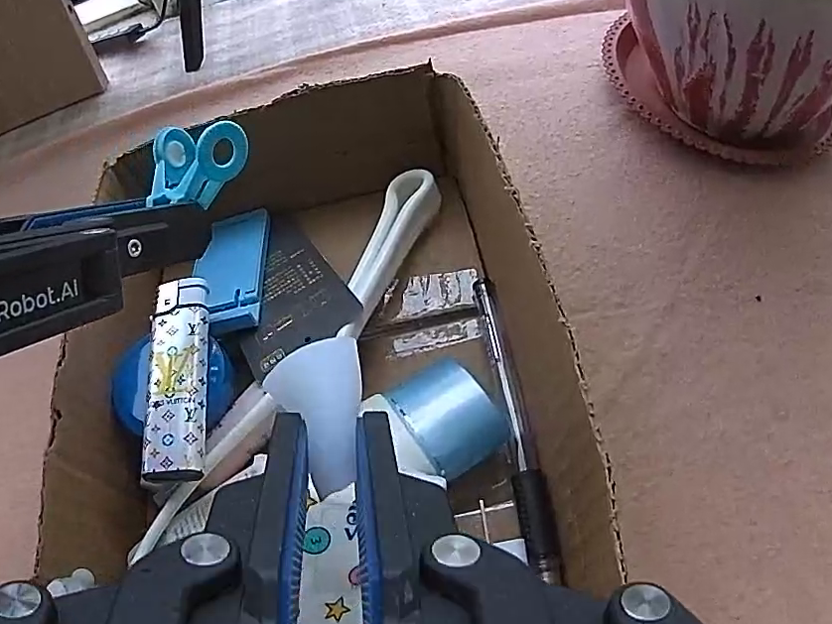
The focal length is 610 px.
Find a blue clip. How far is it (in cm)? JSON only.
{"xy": [191, 173], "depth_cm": 19.0}
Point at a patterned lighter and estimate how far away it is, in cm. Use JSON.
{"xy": [180, 329], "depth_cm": 22.8}
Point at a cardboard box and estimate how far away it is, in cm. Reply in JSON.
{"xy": [324, 146], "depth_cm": 28.2}
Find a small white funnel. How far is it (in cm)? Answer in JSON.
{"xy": [313, 383], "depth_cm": 15.1}
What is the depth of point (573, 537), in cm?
16.4
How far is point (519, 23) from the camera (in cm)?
36.8
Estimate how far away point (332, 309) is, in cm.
24.1
